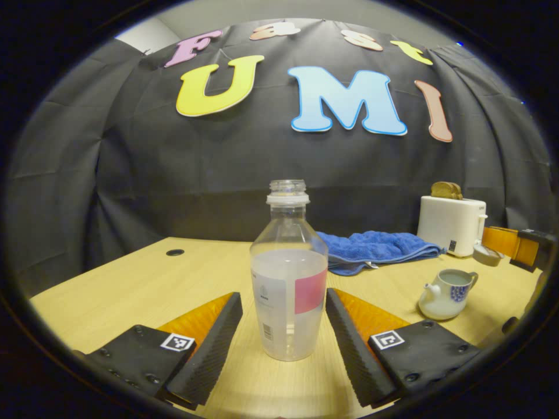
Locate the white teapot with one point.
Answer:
[446, 294]

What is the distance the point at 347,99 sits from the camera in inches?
17.84

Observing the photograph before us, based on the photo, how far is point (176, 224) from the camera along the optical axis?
59.8 cm

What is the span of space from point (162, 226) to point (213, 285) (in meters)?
0.45

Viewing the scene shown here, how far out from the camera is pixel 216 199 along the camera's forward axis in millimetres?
559

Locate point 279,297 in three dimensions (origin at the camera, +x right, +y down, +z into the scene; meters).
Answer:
(0.000, 0.069, 0.115)

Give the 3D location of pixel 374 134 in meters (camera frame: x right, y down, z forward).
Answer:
(0.283, -0.257, 0.464)

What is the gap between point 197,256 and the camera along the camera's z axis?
455mm

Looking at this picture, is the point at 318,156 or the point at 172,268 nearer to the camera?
the point at 172,268

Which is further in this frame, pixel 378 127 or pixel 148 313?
pixel 378 127

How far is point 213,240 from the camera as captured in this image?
0.59 meters

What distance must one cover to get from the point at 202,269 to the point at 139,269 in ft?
0.58

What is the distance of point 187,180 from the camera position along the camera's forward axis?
1.837 ft

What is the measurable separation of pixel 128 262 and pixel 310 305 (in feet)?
1.71

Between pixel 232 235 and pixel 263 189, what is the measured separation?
7.90 inches

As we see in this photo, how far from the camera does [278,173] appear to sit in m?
0.52

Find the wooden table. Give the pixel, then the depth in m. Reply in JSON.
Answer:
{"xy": [151, 284], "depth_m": 0.287}

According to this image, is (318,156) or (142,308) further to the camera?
(318,156)

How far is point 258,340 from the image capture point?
17.6 cm

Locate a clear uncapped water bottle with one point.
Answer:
(288, 273)
